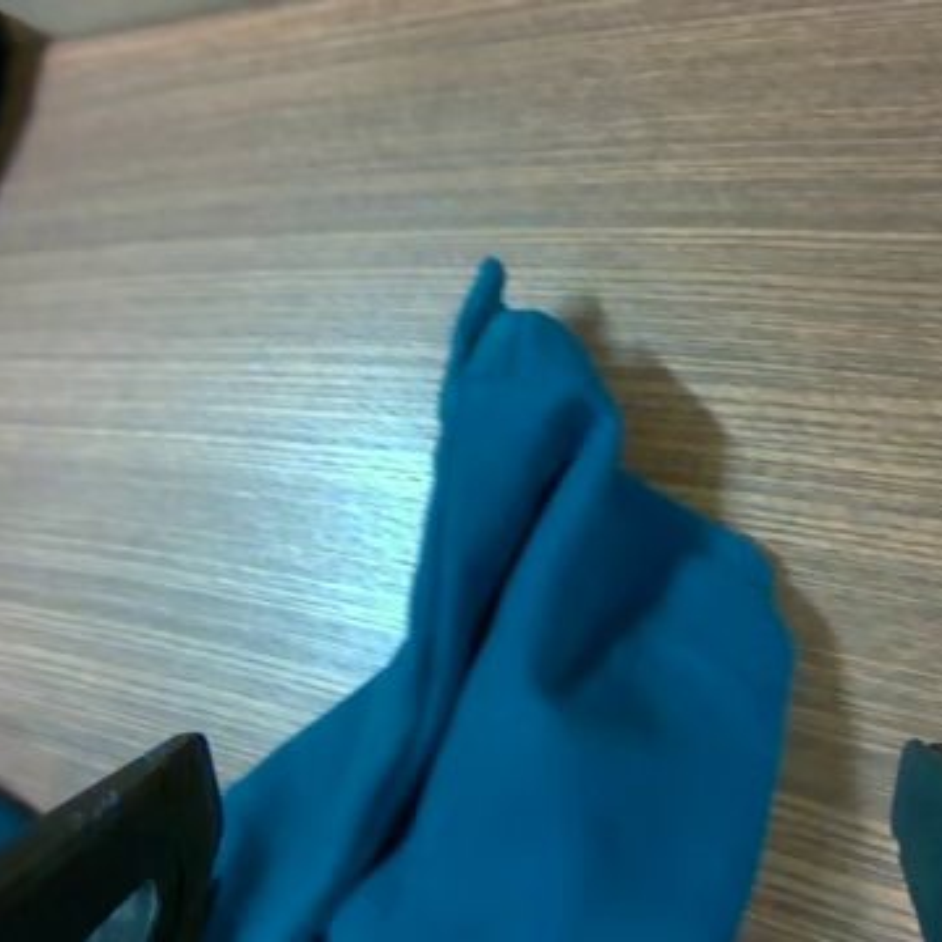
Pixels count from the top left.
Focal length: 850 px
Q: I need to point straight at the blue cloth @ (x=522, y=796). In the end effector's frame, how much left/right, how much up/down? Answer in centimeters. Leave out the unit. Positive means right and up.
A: (-1.1, -6.2)
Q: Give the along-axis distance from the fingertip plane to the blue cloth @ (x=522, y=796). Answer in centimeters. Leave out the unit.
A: 5.8
